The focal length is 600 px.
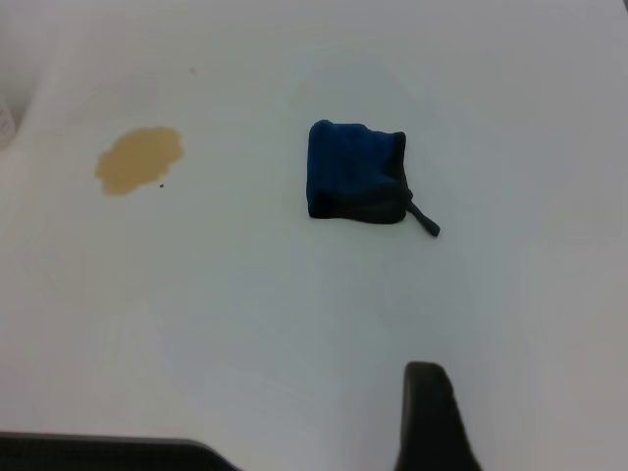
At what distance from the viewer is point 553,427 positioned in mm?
459

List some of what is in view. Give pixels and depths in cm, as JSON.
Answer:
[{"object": "rag", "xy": [355, 183], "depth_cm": 57.0}, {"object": "stain", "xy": [139, 159], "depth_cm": 61.6}]

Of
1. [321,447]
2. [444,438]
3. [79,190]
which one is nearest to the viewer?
[444,438]

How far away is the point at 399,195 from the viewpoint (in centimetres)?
55.6

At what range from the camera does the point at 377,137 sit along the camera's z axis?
60.6 centimetres

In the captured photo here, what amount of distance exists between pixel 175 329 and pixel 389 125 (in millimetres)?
306

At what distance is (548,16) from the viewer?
720 mm

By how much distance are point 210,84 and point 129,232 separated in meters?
0.206

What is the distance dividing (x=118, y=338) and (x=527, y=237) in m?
0.375

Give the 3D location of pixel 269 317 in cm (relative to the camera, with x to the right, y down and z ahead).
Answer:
(-3.4, 6.7, 51.6)

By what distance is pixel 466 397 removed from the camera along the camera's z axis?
473mm

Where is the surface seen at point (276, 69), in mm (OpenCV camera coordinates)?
(-37, -196, 684)

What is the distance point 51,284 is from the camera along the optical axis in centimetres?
54.0

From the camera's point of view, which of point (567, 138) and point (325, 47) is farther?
point (325, 47)

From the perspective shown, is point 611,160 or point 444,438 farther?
point 611,160

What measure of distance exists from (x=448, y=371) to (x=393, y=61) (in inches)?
14.59

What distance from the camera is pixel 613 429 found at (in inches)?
18.00

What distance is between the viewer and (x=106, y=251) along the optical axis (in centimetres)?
55.7
